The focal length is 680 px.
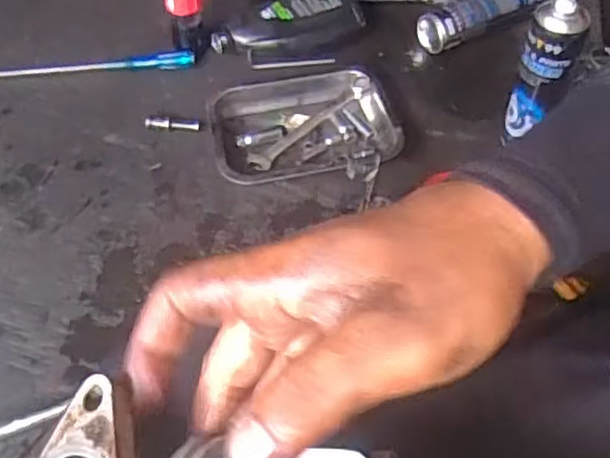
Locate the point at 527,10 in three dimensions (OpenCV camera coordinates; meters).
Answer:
(0.354, -0.349, 1.050)

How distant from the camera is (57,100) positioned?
40.42 inches

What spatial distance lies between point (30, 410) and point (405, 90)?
66.1 cm

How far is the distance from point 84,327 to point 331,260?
0.633 m

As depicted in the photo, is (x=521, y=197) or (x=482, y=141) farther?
(x=482, y=141)

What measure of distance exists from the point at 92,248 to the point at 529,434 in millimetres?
649

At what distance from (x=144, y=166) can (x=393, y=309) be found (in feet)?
2.521

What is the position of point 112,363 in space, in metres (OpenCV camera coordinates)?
(-0.216, 0.145, 0.799)

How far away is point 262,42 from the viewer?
1.025m

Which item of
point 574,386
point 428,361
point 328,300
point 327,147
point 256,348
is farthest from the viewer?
point 327,147

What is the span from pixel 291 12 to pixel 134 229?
41.9 centimetres

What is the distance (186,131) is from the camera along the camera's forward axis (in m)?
0.976

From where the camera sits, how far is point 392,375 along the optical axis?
0.221 meters

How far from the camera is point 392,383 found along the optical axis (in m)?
0.223

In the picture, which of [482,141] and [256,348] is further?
[482,141]

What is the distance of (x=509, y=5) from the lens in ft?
3.447

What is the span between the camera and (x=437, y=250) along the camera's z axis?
24.2cm

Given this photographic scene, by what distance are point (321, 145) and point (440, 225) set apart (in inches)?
28.00

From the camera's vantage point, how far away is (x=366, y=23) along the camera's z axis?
108.2 cm

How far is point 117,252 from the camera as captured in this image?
86.0 cm

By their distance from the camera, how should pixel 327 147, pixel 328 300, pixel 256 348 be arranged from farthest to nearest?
pixel 327 147
pixel 256 348
pixel 328 300

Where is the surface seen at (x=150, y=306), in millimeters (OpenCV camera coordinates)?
(-61, 29, 277)

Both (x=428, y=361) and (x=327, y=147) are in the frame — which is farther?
(x=327, y=147)
